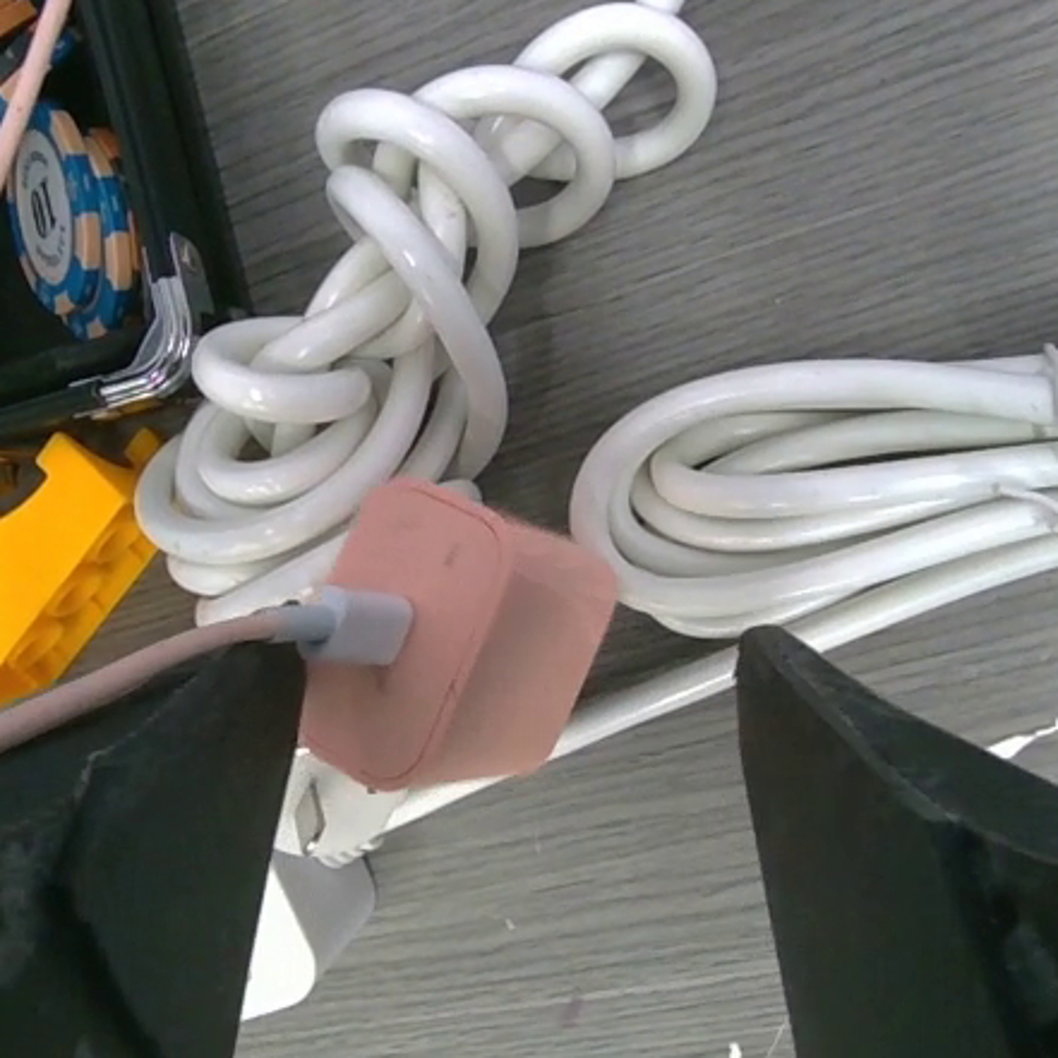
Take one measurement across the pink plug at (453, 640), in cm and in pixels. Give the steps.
Real span ≈ 3.9 cm
Opposite edges: (396, 788), (502, 515)
Span in pixels = sqrt((502 - 396)^2 + (788 - 515)^2) = 293 px
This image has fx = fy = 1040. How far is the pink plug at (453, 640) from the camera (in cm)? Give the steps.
Depth = focal length * real span / span in pixels = 1040 * 3.9 / 293 = 13.8 cm
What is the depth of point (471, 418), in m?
0.181
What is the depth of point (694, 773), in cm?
20.9
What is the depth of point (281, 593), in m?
0.176
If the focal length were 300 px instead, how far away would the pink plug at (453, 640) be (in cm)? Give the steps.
Depth = focal length * real span / span in pixels = 300 * 3.9 / 293 = 4.0 cm
